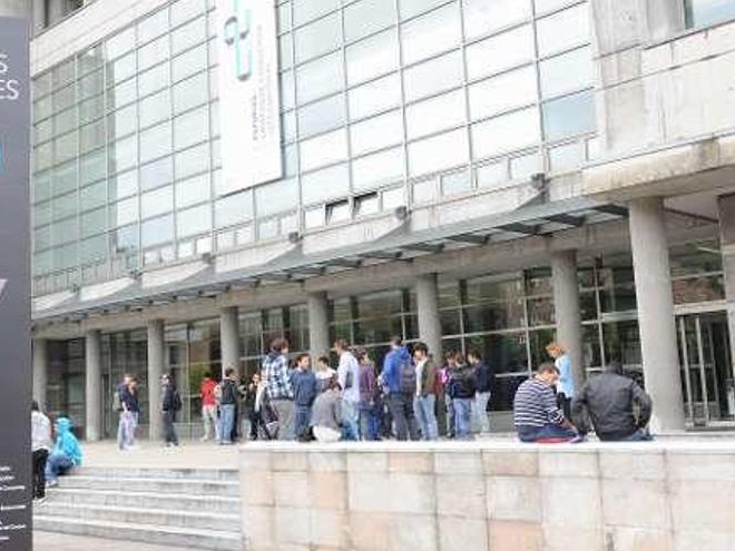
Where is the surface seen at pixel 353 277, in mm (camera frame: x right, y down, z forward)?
(-328, 53, 23641)

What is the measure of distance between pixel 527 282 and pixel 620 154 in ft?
25.0

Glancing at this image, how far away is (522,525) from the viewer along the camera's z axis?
26.9 feet

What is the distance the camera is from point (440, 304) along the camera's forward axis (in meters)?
24.3

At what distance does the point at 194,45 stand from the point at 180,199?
4489 millimetres

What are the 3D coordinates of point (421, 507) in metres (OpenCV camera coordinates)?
(0.48, 2.06, 8.98)

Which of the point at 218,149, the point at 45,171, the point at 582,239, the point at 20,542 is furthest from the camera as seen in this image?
the point at 45,171

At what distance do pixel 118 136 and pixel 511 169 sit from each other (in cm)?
1561

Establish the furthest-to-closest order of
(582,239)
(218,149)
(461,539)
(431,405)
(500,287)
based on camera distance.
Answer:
1. (218,149)
2. (500,287)
3. (582,239)
4. (431,405)
5. (461,539)

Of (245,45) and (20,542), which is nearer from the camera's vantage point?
(20,542)

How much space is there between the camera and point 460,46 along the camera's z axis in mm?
22133

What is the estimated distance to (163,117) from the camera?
2996 cm

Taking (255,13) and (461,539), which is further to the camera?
(255,13)

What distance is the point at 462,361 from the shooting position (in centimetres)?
1701

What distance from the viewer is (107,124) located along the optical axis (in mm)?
32294

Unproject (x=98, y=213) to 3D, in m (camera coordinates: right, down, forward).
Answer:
(-8.64, -2.00, 32.07)

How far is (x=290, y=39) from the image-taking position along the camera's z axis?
25889 millimetres

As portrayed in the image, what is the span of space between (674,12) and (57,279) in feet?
78.1

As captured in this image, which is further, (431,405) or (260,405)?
(260,405)

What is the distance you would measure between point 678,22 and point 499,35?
6222mm

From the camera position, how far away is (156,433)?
29794 millimetres

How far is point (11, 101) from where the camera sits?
7.34 meters

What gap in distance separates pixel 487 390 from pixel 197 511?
21.6 feet
